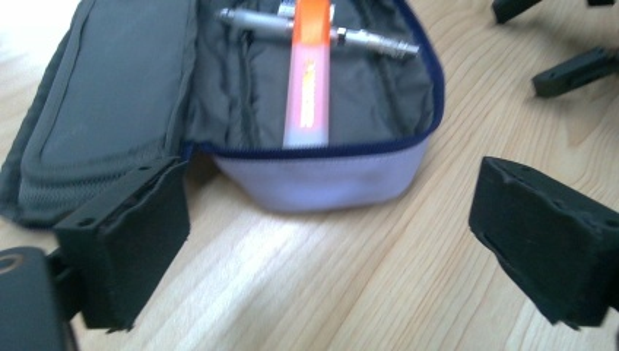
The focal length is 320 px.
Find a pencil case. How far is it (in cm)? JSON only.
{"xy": [164, 85], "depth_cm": 17.2}
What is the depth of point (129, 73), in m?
0.182
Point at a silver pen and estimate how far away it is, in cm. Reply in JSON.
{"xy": [248, 19], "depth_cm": 22.2}
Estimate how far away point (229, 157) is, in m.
0.152
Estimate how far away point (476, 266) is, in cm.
16.5
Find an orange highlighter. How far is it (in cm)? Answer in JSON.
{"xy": [305, 127], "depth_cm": 17.5}
